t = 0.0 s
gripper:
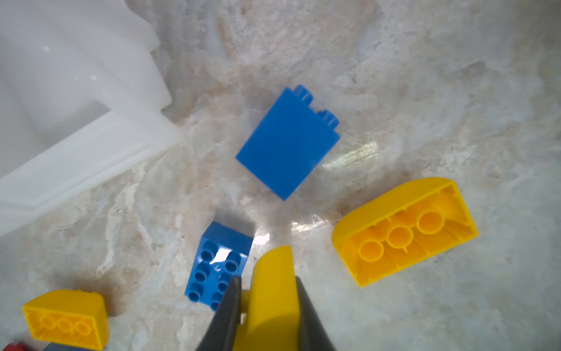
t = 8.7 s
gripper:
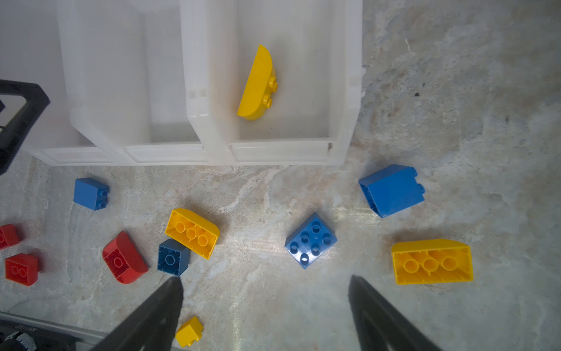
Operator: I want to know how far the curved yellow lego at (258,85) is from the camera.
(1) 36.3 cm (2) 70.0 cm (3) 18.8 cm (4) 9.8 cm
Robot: (3) 18.8 cm
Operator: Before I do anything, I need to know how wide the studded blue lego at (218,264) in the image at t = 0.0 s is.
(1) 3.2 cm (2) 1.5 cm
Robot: (1) 3.2 cm
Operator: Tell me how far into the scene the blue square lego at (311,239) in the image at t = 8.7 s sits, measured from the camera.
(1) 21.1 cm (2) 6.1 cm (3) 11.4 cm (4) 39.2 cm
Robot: (1) 21.1 cm
